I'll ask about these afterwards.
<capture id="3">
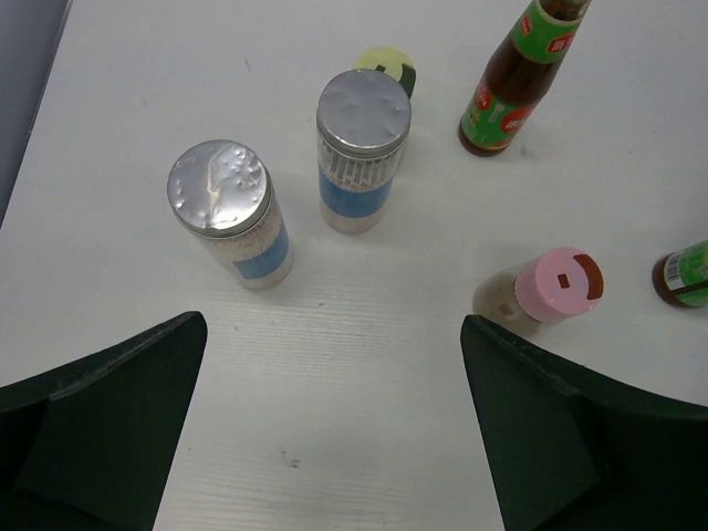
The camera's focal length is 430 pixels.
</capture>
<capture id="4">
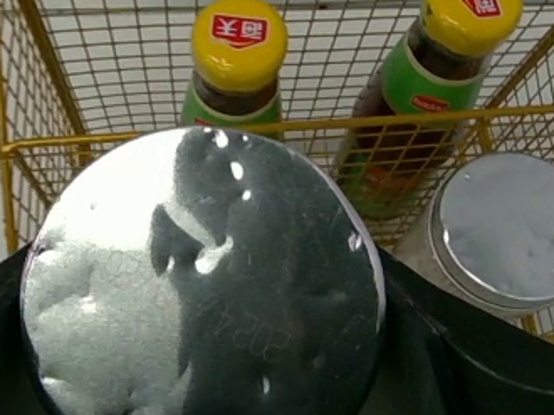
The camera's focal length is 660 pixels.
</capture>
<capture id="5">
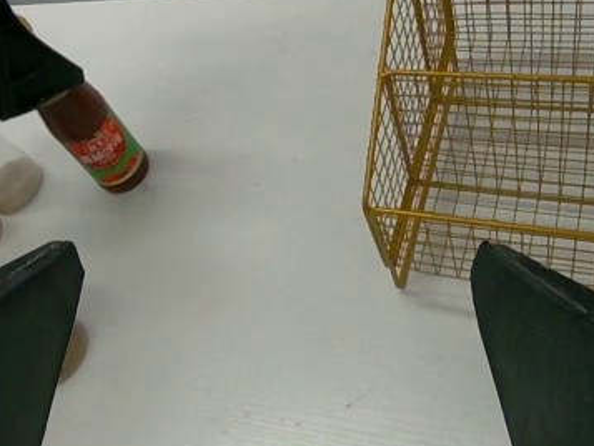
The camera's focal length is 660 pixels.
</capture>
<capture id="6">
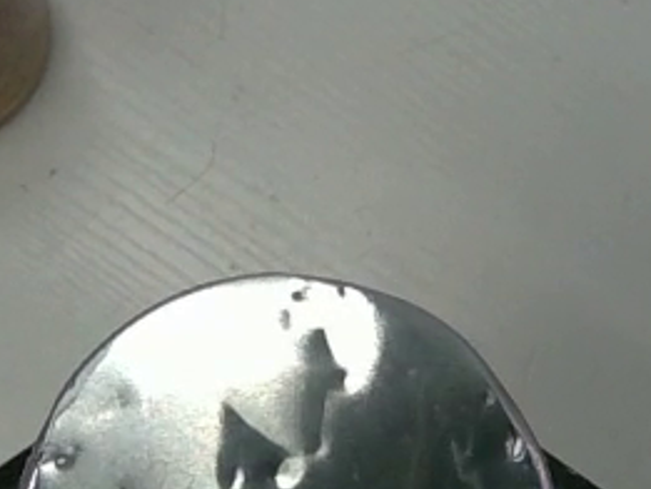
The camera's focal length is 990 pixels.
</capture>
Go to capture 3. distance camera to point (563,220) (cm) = 40.6
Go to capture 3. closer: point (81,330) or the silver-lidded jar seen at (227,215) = silver-lidded jar seen at (227,215)
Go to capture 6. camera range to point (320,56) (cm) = 26.3
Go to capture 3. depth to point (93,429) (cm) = 8.4
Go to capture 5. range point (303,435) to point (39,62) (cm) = 31.2
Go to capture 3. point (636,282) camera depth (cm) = 39.3
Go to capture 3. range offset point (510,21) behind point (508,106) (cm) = 12.0
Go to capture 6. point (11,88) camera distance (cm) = 24.6
